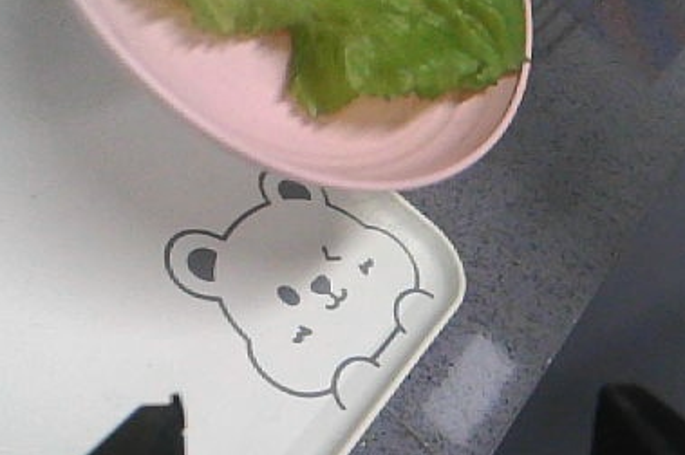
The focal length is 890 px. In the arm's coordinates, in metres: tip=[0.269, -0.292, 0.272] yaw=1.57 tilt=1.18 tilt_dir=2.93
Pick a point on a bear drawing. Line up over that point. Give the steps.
Bear drawing: at (300, 307)
Where the gripper would land: below the picture
Error right in the picture ~ 0.059 m
Error up in the picture ~ 0.166 m
Picture right, in the arm's axes = (cos(yaw), sin(yaw)) = (cos(1.57), sin(1.57)) = (0.001, 1.000)
Picture up, in the arm's axes = (-sin(yaw), cos(yaw)) = (-1.000, 0.001)
Move = error right * picture right + error up * picture up = 0.059 * (0.001, 1.000) + 0.166 * (-1.000, 0.001) = (-0.166, 0.059) m
Target = tip + move = (0.269, -0.292) + (-0.166, 0.059) = (0.103, -0.233) m
Distance to move = sqrt((-0.166)**2 + 0.059**2) = 0.176 m
Lined up already (within 0.02 m)? 0.176 >= 0.02, so no
